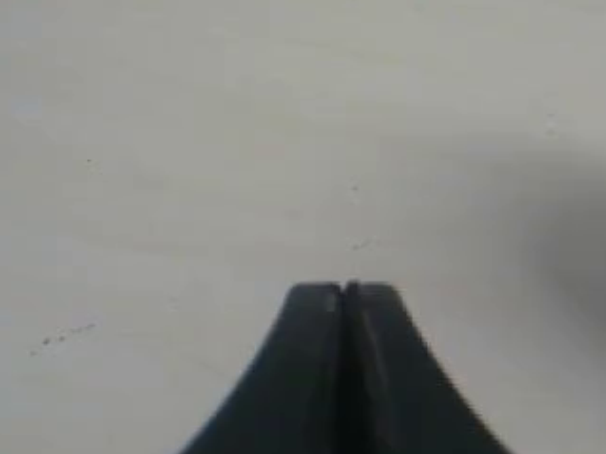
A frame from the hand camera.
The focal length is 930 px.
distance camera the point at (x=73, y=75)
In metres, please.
Roughly 0.438 metres
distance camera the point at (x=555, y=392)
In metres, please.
Roughly 0.340 metres
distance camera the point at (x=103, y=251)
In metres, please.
Roughly 0.360 metres
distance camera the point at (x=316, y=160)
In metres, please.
Roughly 0.416 metres
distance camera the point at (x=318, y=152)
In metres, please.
Roughly 0.421 metres
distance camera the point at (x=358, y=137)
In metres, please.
Roughly 0.433 metres
